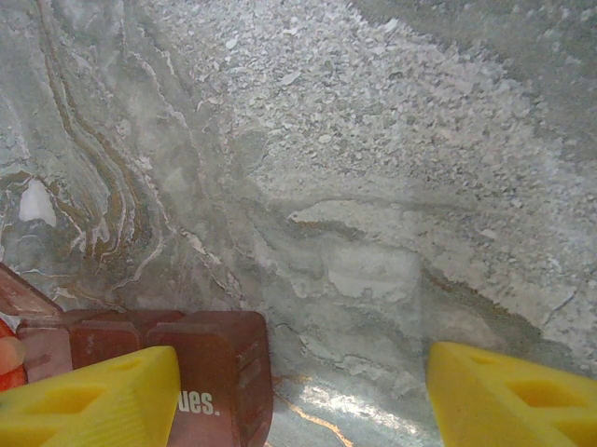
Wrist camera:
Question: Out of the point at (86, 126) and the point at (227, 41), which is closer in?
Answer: That would be the point at (227, 41).

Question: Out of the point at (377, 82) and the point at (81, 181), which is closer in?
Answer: That would be the point at (377, 82).

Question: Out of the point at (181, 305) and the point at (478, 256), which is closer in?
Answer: That would be the point at (478, 256).

